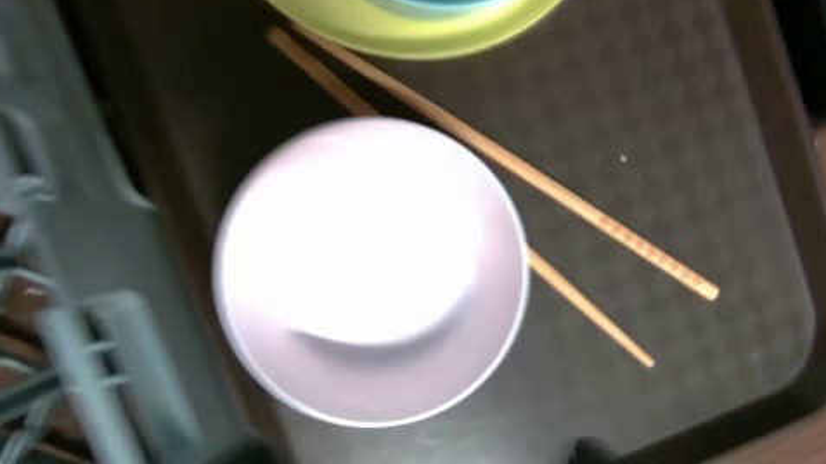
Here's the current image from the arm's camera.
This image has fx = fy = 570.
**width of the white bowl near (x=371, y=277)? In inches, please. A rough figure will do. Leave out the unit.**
5

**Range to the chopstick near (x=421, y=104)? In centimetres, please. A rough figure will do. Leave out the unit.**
26

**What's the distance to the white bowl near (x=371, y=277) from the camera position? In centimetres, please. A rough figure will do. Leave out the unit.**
26

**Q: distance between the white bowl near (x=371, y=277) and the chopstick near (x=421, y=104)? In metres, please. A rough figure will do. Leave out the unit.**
0.08

